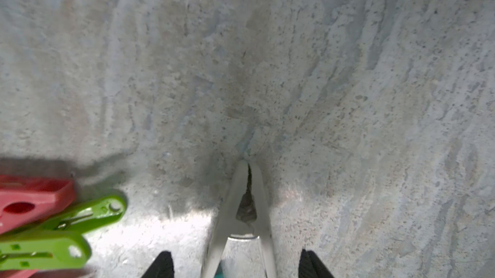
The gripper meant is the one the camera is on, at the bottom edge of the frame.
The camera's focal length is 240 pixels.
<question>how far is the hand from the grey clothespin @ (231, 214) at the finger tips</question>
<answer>0.9 inches</answer>
